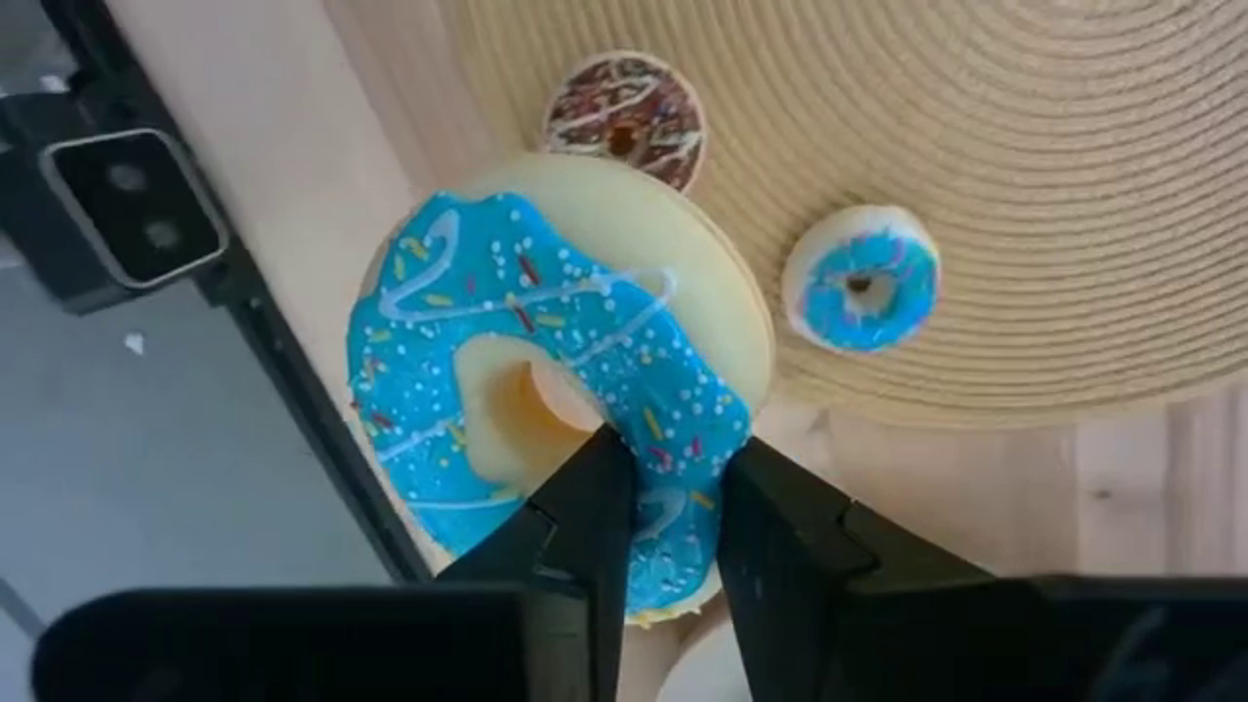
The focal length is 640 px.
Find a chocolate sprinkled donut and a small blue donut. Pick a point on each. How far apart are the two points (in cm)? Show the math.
Chocolate sprinkled donut: at (623, 114), depth ≈ 18.3 cm
Small blue donut: at (860, 279), depth ≈ 20.5 cm
Offset across the image ≈ 8.9 cm
Depth offset = 20.5 − 18.3 = 2.2 cm
Straight-line distance = √(offset across the image² + depth offset²) = √(8.9² + 2.2²) = 9.2 cm
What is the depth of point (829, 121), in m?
0.194
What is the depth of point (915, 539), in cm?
6.6
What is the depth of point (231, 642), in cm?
3.5
